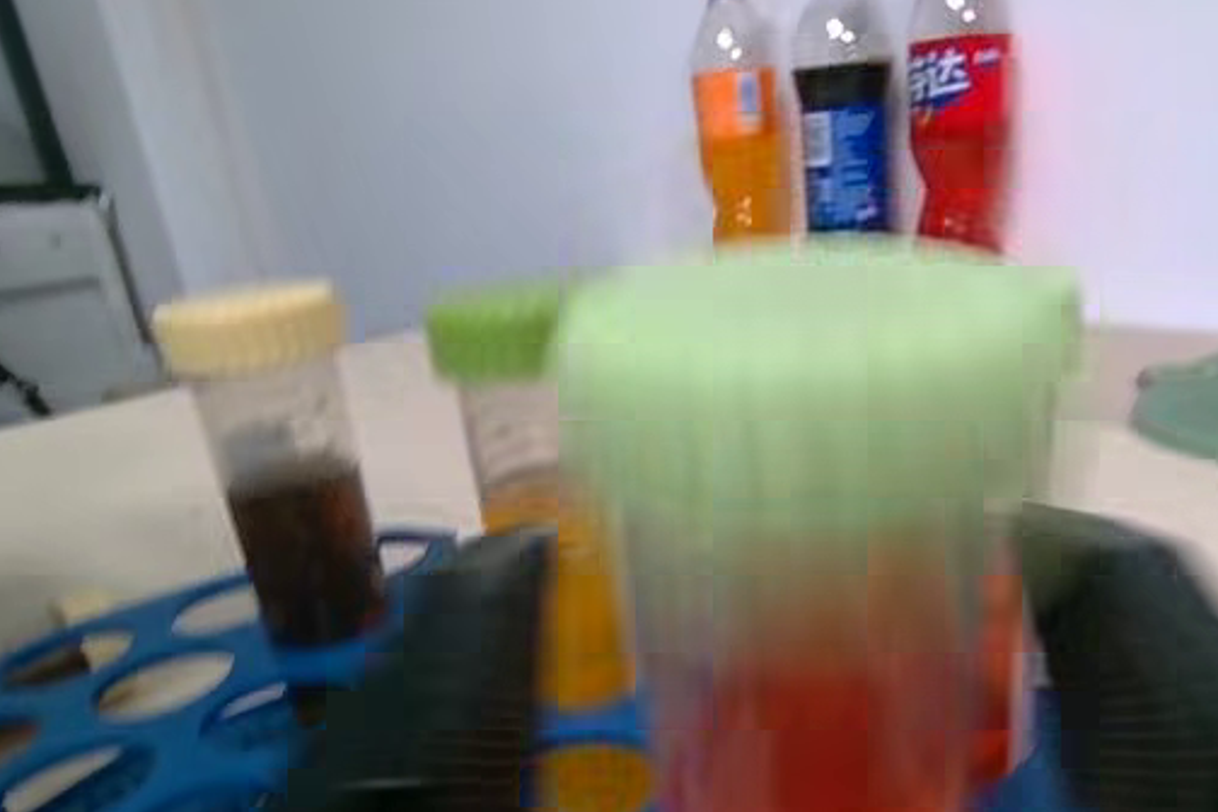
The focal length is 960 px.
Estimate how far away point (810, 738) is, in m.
0.095
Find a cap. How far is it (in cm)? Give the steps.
Position in the image: (281, 325)
Edges: (161, 344), (345, 314)
Size in pixels = sqrt((345 - 161)**2 + (344 - 314)**2) = 186 px
Actual size ~ 3.5 cm
Distance = focal length * actual size / size in pixels = 960 * 3.5 / 186 = 18.1 cm
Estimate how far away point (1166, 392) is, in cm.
45.8
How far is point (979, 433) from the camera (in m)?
0.083
